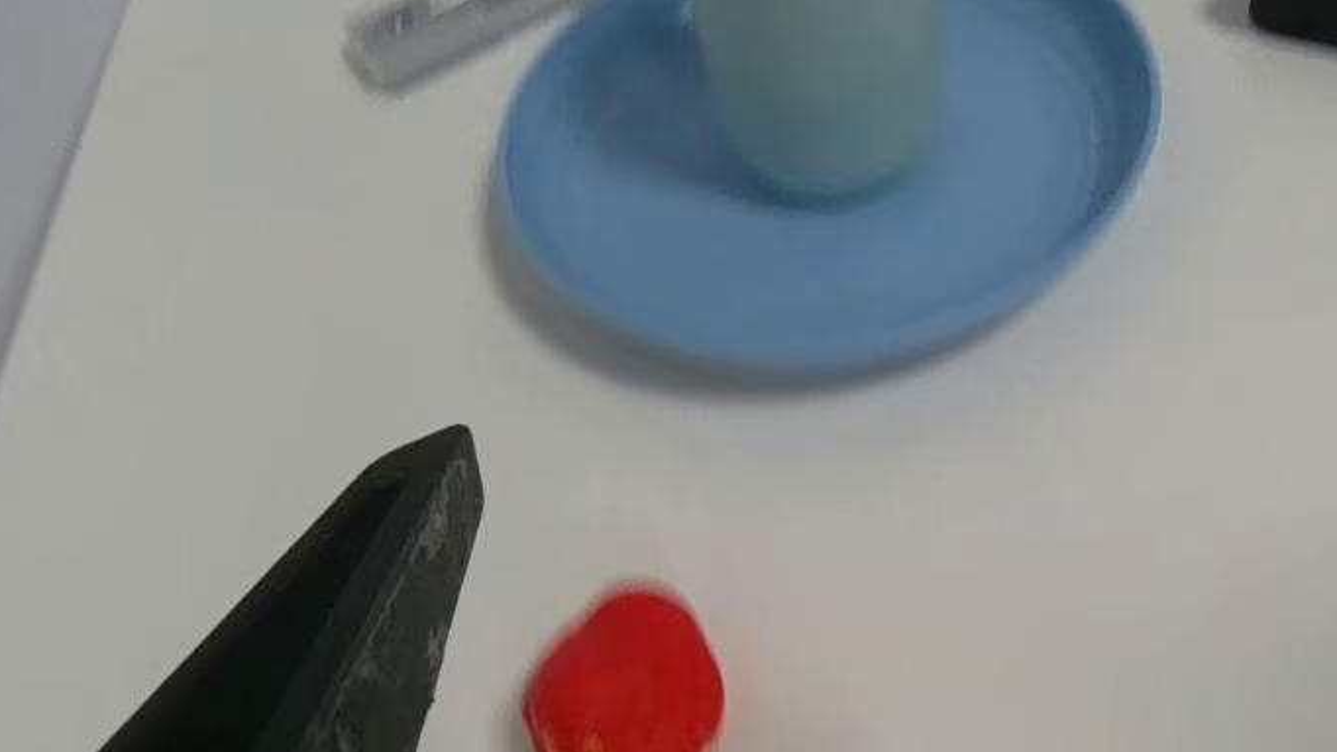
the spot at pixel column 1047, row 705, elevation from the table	0.0 inches
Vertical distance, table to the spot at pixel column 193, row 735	8.0 inches
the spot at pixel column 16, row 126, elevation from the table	0.9 inches
